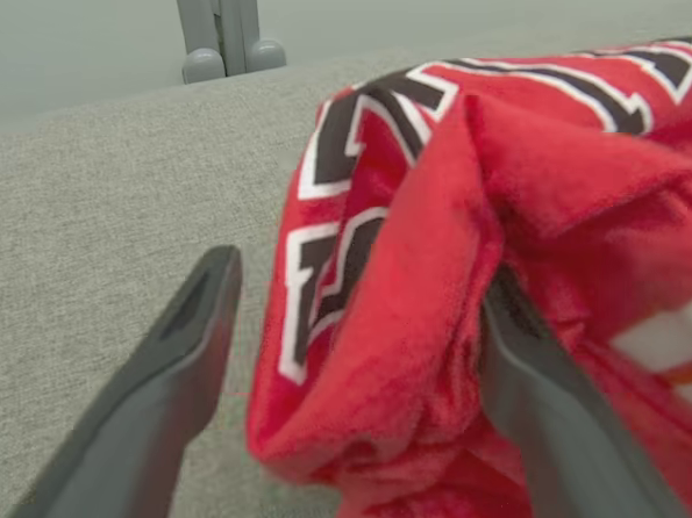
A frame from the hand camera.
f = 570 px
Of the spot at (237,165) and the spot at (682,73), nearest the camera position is the spot at (682,73).
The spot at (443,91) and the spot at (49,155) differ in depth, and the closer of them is the spot at (443,91).
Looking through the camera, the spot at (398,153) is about 103 mm away.
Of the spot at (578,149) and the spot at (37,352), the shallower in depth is the spot at (578,149).
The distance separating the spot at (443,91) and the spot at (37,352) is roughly 140 mm.
